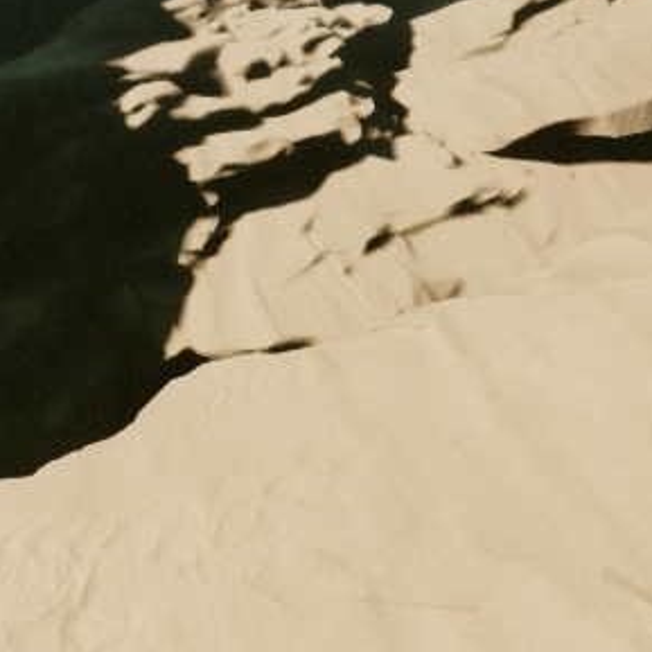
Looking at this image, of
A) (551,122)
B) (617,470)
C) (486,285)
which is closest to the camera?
(617,470)

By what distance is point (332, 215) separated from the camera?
13.7 metres

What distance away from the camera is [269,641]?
390 cm

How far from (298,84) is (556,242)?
5810 millimetres

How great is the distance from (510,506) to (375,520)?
872 millimetres

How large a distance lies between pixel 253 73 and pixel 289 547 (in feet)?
41.2

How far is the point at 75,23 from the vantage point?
15444 millimetres

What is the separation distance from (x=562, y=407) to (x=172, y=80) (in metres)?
12.2

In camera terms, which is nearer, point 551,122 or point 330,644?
point 330,644

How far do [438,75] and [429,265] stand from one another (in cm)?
489

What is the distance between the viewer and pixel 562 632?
11.5 ft

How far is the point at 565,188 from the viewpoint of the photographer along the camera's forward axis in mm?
14251

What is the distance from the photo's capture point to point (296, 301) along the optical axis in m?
12.5

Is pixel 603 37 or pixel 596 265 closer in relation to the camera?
pixel 596 265

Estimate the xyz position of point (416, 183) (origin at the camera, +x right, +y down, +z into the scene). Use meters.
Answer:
(1.54, -2.66, 14.04)

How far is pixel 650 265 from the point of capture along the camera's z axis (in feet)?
23.5

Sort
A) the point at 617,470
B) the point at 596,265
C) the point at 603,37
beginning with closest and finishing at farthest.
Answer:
the point at 617,470 → the point at 596,265 → the point at 603,37

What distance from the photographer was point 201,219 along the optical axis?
1360 cm

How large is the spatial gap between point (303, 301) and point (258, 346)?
1.19 m

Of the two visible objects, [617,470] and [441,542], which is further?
[441,542]

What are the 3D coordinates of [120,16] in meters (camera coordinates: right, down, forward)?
(-4.62, -6.87, 15.50)

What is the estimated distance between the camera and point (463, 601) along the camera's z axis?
397cm

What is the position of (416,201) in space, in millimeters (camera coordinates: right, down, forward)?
(1524, -2294, 13883)
